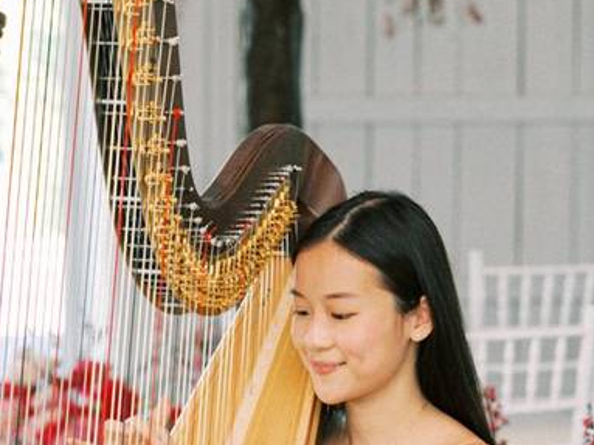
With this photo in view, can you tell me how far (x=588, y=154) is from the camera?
6.67 metres

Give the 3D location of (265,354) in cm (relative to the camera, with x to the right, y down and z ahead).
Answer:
(-4, 15, 219)

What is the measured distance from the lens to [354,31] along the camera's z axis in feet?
21.1

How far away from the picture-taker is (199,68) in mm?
6210

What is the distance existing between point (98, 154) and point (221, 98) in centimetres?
466

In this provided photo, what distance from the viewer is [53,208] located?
1.42 meters

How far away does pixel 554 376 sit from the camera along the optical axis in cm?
405

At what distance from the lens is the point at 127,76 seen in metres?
1.49

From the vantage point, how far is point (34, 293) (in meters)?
1.25

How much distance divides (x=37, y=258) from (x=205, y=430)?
2.62 feet

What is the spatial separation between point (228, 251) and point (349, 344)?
16 centimetres

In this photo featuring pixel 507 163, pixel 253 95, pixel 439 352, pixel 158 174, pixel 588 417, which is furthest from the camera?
pixel 507 163

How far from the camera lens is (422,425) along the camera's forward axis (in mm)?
1971

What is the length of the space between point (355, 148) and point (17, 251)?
5257 mm

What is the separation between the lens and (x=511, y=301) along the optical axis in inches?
256

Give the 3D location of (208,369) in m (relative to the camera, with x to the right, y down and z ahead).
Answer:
(-0.10, 0.16, 2.04)

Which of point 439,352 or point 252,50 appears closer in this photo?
point 439,352

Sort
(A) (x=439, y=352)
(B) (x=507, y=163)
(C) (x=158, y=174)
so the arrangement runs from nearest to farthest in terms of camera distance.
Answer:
1. (C) (x=158, y=174)
2. (A) (x=439, y=352)
3. (B) (x=507, y=163)

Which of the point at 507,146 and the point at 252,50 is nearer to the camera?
the point at 252,50

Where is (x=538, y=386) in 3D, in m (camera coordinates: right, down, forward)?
(0.85, 0.58, 6.56)

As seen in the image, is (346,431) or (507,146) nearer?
(346,431)

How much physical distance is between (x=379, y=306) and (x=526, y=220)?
4.80 m

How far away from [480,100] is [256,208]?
4590 mm
